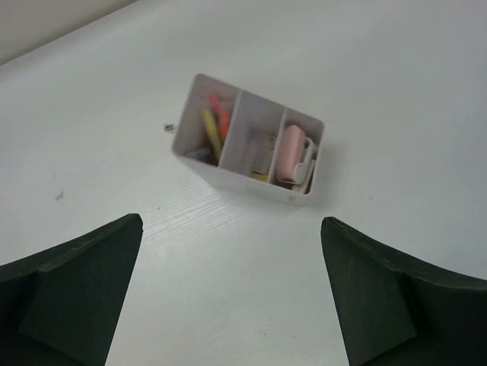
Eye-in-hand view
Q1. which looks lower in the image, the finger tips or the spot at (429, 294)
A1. the spot at (429, 294)

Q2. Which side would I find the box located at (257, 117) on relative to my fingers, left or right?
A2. right

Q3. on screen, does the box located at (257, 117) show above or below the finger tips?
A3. above

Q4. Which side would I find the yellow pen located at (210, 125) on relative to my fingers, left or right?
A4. left

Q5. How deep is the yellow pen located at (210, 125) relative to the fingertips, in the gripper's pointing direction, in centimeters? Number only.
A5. 19.3

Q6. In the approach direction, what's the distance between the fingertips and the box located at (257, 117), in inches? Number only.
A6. 8.9

